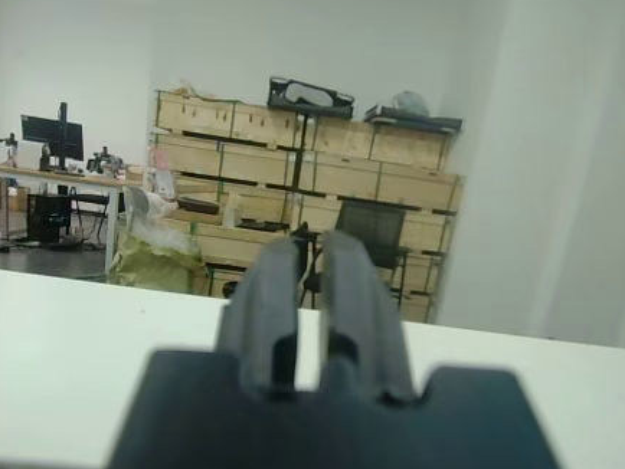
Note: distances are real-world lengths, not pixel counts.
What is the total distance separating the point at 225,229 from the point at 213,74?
1087 millimetres

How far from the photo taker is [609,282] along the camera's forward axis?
2.459 m

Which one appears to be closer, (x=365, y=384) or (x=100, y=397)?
(x=365, y=384)

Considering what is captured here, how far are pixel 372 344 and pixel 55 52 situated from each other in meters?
5.663

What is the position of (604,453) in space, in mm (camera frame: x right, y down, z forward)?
(262, 197, 365)

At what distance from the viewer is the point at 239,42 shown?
9.829ft

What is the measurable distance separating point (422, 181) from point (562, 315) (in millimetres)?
1148

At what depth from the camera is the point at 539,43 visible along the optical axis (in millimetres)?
2421

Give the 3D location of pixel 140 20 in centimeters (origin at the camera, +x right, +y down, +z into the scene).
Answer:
(-178.1, -219.7, 461.1)

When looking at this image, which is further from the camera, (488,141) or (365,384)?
(488,141)

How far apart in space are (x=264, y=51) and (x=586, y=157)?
2089 millimetres

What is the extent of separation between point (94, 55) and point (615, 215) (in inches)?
191.64

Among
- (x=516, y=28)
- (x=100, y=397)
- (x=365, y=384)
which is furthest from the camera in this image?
(x=516, y=28)

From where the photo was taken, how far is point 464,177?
2.608 meters

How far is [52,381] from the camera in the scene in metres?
0.351

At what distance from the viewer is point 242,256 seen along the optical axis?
2.819 metres

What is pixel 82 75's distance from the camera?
4.641 m

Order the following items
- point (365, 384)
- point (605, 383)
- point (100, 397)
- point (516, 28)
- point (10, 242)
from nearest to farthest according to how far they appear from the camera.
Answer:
1. point (365, 384)
2. point (100, 397)
3. point (605, 383)
4. point (516, 28)
5. point (10, 242)

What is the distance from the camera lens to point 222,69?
3.014m

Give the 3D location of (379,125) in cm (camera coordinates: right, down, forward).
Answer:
(41.9, -67.6, 276.2)

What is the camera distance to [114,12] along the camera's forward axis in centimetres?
458.2

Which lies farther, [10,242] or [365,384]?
[10,242]

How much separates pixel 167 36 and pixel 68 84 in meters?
2.330
